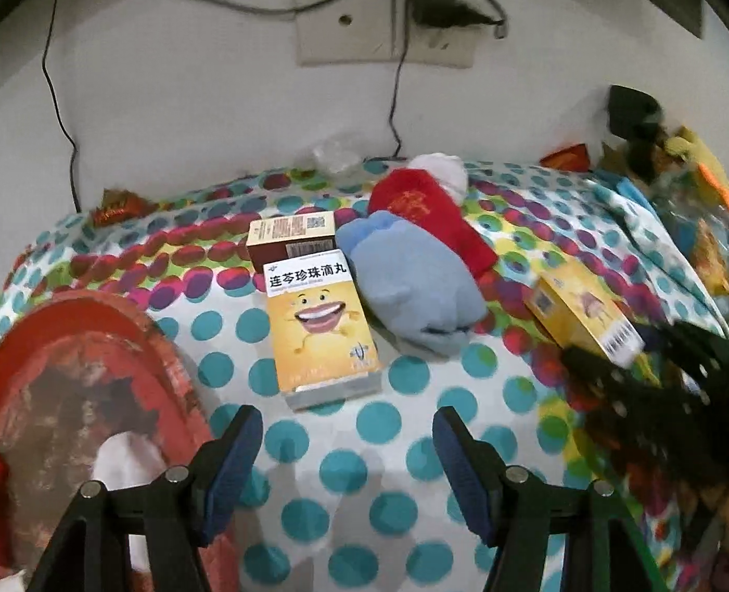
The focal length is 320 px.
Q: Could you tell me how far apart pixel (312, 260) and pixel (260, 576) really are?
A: 178 mm
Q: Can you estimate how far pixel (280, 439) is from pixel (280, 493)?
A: 29 mm
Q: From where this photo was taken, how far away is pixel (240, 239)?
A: 245 mm
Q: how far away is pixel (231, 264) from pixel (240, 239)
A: 28 mm
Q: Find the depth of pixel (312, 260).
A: 188 mm
